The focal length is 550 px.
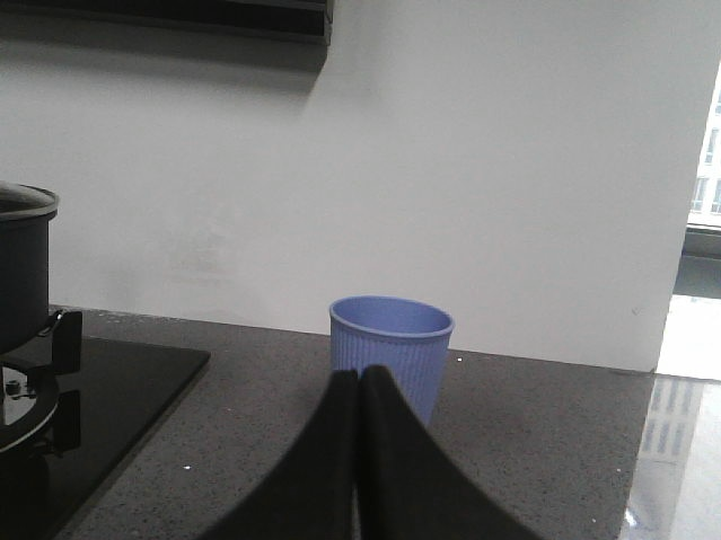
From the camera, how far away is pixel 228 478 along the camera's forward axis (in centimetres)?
35.6

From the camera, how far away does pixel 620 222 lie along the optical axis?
0.591 metres

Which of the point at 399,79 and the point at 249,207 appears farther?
the point at 249,207

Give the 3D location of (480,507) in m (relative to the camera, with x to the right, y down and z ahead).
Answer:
(0.013, 0.027, 0.064)

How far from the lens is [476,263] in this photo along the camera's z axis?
0.611 m

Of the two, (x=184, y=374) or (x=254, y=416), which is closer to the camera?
(x=254, y=416)

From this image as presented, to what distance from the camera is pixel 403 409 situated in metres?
0.091

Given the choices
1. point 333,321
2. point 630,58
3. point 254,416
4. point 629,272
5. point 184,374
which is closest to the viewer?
point 333,321

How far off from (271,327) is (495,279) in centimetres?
25.8

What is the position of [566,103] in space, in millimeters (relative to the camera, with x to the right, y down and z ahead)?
(208, -169, 562)

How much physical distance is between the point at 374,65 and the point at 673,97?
29.8cm

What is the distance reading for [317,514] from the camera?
0.199 feet

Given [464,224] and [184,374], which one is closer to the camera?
[184,374]

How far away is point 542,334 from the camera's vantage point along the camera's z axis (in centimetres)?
62.8

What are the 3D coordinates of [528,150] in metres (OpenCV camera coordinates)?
(0.174, -0.124, 0.577)

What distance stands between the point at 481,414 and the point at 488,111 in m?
0.301

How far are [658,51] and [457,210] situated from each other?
244mm

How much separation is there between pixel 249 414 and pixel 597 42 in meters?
0.474

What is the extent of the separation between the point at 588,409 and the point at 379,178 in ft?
0.995

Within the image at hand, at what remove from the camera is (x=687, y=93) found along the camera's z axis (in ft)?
1.809

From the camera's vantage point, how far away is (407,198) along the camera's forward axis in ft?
1.954

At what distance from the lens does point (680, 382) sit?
1.985ft

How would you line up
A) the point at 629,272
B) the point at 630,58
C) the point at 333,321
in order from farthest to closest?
the point at 629,272
the point at 630,58
the point at 333,321
